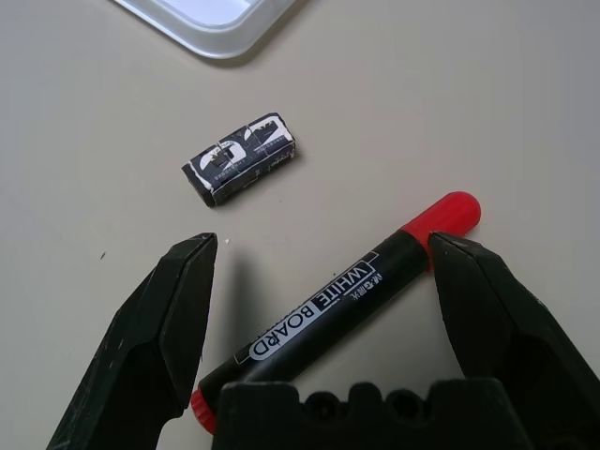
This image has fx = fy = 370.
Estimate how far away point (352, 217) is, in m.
0.14
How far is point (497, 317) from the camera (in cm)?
8.2
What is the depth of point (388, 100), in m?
0.16
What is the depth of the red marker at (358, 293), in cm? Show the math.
True size ~ 12.7 cm
Edges: (197, 416), (478, 203)
Apparent size = sqrt((478 - 197)**2 + (416 - 203)**2) = 353 px
Distance = focal length * true size / apparent size = 370 * 12.7 / 353 = 13.3 cm
